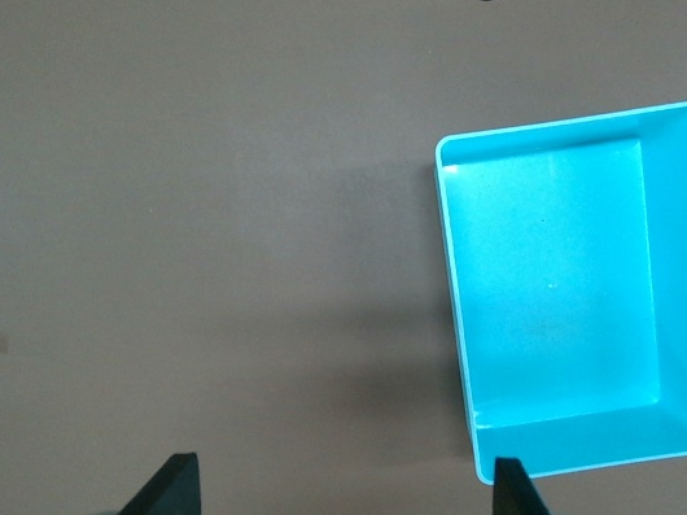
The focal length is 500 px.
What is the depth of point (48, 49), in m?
0.516
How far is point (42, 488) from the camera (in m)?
0.570
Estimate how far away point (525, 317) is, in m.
0.548
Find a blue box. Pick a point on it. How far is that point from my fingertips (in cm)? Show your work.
Where the fingertips would meet: pixel (351, 470), depth ≈ 16.4 cm
Blue box: pixel (581, 221), depth ≈ 53.7 cm
Forward = object depth - fingertip depth = 53.7 - 16.4 = 37.3 cm
Right of the fingertips ≈ 22.2 cm
Down from the fingertips ≈ -13.1 cm
Total distance = sqrt(forward^2 + right^2 + down^2) = sqrt(37.3^2 + 22.2^2 + (-13.1)^2) = 45.3 cm
